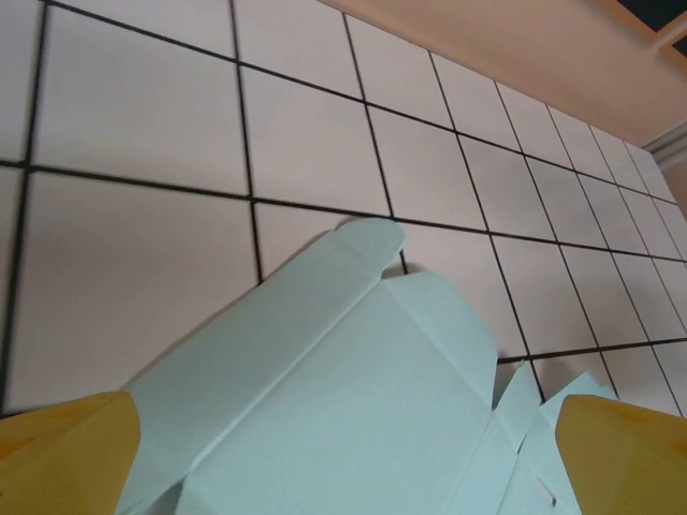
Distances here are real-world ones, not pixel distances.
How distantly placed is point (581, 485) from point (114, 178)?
0.207 m

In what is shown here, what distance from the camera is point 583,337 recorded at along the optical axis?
13.87 inches

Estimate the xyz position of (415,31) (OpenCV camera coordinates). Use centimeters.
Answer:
(7.3, -22.5, 41.5)

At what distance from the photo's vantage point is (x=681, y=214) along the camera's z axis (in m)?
0.637

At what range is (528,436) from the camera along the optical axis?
0.270 m

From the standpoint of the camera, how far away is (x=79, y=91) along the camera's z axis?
0.203 meters

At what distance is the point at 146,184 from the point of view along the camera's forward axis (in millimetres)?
203

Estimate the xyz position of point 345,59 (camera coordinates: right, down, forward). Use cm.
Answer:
(0.3, -15.6, 33.0)

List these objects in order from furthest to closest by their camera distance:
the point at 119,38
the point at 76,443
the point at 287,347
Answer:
1. the point at 119,38
2. the point at 287,347
3. the point at 76,443

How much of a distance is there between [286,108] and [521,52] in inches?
13.34

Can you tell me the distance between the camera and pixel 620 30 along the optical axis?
0.473 metres

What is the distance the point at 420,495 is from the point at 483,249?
185mm

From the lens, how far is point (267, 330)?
0.205 metres

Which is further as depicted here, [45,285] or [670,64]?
[670,64]

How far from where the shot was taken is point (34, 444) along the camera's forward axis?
6.8 cm

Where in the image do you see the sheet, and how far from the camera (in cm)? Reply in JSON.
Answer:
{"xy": [353, 418], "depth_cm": 21.0}

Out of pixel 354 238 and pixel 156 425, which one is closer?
pixel 156 425
